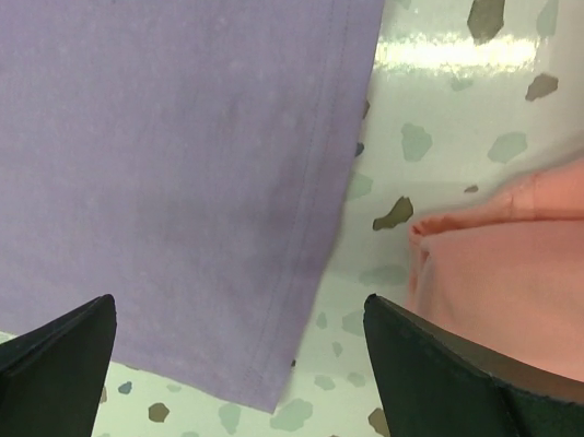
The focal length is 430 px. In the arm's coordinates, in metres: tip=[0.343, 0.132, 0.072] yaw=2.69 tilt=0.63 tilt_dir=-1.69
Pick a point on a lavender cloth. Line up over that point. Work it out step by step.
Lavender cloth: pixel (142, 144)
Going straight down, the gripper lands at: (270, 257)
Offset right in the picture ≈ -0.061 m
Offset up in the picture ≈ 0.053 m
Picture right, in the arm's axes = (cos(yaw), sin(yaw)) = (cos(2.69), sin(2.69)) = (-0.900, 0.436)
Picture up, in the arm's axes = (-sin(yaw), cos(yaw)) = (-0.436, -0.900)
Move = offset right · picture right + offset up · picture up = -0.061 · (-0.900, 0.436) + 0.053 · (-0.436, -0.900) = (0.032, -0.074) m
Goal = tip + move = (0.343, 0.132) + (0.032, -0.074) = (0.375, 0.058) m
Length of the move = √(0.032² + (-0.074)²) = 0.081 m
Lined up to begin with (within 0.02 m)? 0.081 ≥ 0.02, so no
